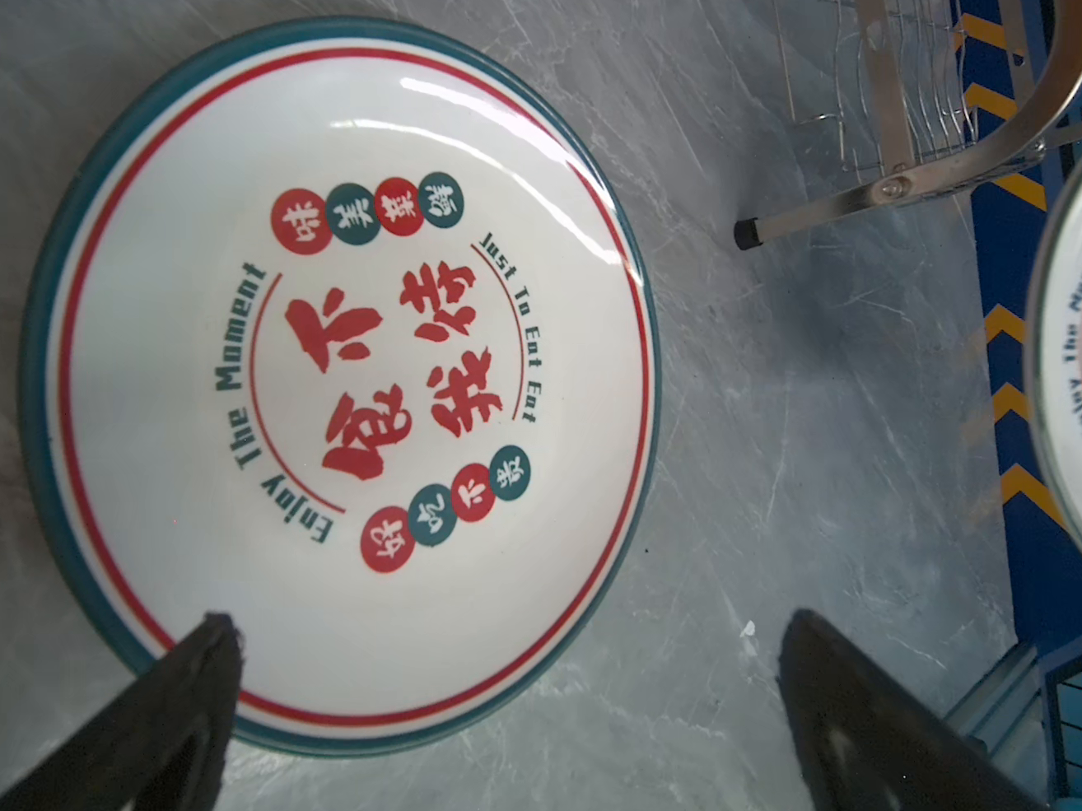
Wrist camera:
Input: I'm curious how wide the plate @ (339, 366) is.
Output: The estimated width of the plate @ (339, 366) is 0.192 metres.
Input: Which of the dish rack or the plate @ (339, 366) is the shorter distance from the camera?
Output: In the depth comparison of the dish rack and the plate @ (339, 366), the closer one is the plate.
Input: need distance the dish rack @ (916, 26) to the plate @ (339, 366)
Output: Measured point to point, the dish rack @ (916, 26) and the plate @ (339, 366) are 0.654 metres apart.
